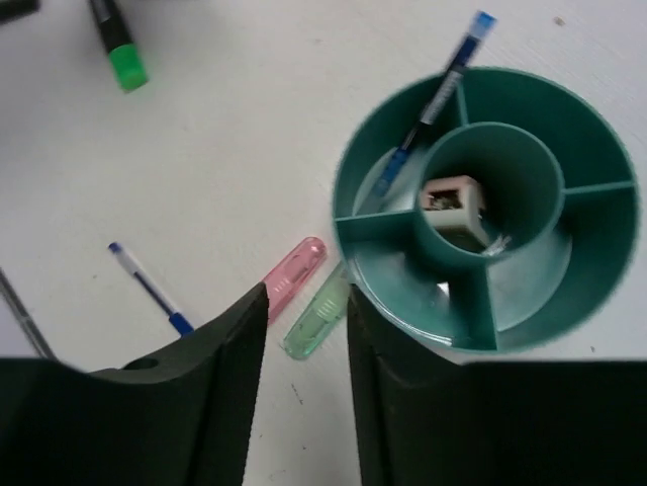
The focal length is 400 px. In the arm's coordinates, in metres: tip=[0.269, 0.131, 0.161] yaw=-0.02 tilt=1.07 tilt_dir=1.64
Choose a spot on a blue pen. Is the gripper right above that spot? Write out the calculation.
Blue pen: at (176, 319)
Going straight down, the gripper lands at: (347, 306)
Error right in the picture ≈ -0.135 m
Error up in the picture ≈ -0.011 m
Picture right, in the arm's axes = (cos(yaw), sin(yaw)) = (cos(-0.02), sin(-0.02)) = (1.000, -0.020)
Picture up, in the arm's axes = (-sin(yaw), cos(yaw)) = (0.020, 1.000)
Move = error right × picture right + error up × picture up = -0.135 × (1.000, -0.020) + (-0.011) × (0.020, 1.000) = (-0.135, -0.008) m
Goal = tip + move = (0.269, 0.131) + (-0.135, -0.008) = (0.134, 0.123) m
Length of the move = √((-0.135)² + (-0.008)²) = 0.135 m
Lined up (within 0.02 m)? 0.135 ≥ 0.02, so no
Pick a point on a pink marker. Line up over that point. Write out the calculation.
Pink marker: at (286, 278)
Going straight down, the gripper lands at: (347, 306)
Error right in the picture ≈ -0.044 m
Error up in the picture ≈ 0.020 m
Picture right, in the arm's axes = (cos(yaw), sin(yaw)) = (cos(-0.02), sin(-0.02)) = (1.000, -0.020)
Picture up, in the arm's axes = (-sin(yaw), cos(yaw)) = (0.020, 1.000)
Move = error right × picture right + error up × picture up = -0.044 × (1.000, -0.020) + 0.020 × (0.020, 1.000) = (-0.044, 0.021) m
Goal = tip + move = (0.269, 0.131) + (-0.044, 0.021) = (0.225, 0.152) m
Length of the move = √((-0.044)² + 0.021²) = 0.049 m
Lined up already (within 0.02 m)? 0.049 ≥ 0.02, so no
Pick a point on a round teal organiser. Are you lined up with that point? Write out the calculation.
Round teal organiser: at (549, 162)
Going straight down, the gripper lands at: (347, 306)
Error right in the picture ≈ 0.102 m
Error up in the picture ≈ 0.059 m
Picture right, in the arm's axes = (cos(yaw), sin(yaw)) = (cos(-0.02), sin(-0.02)) = (1.000, -0.020)
Picture up, in the arm's axes = (-sin(yaw), cos(yaw)) = (0.020, 1.000)
Move = error right × picture right + error up × picture up = 0.102 × (1.000, -0.020) + 0.059 × (0.020, 1.000) = (0.103, 0.057) m
Goal = tip + move = (0.269, 0.131) + (0.103, 0.057) = (0.372, 0.188) m
Length of the move = √(0.103² + 0.057²) = 0.118 m
Lined up (within 0.02 m)? 0.118 ≥ 0.02, so no
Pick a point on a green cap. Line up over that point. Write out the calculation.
Green cap: at (131, 75)
Going straight down, the gripper lands at: (347, 306)
Error right in the picture ≈ -0.186 m
Error up in the picture ≈ 0.197 m
Picture right, in the arm's axes = (cos(yaw), sin(yaw)) = (cos(-0.02), sin(-0.02)) = (1.000, -0.020)
Picture up, in the arm's axes = (-sin(yaw), cos(yaw)) = (0.020, 1.000)
Move = error right × picture right + error up × picture up = -0.186 × (1.000, -0.020) + 0.197 × (0.020, 1.000) = (-0.182, 0.201) m
Goal = tip + move = (0.269, 0.131) + (-0.182, 0.201) = (0.087, 0.332) m
Length of the move = √((-0.182)² + 0.201²) = 0.271 m
Lined up already (within 0.02 m)? 0.271 ≥ 0.02, so no
